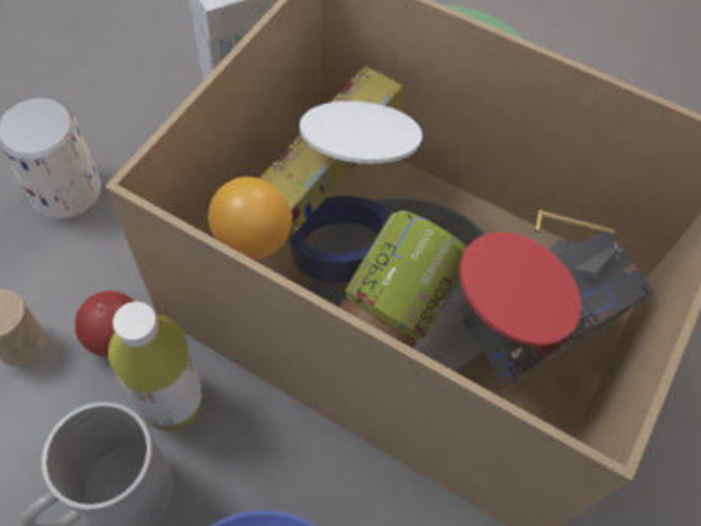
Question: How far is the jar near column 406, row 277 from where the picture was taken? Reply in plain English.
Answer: The depth is 58.9 cm.

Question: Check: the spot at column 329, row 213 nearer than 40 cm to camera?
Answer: No.

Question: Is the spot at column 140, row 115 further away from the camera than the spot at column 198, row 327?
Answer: Yes.

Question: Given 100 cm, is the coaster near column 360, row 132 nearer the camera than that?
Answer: Yes.

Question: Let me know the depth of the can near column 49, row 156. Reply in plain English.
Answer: 68.9 cm or so.

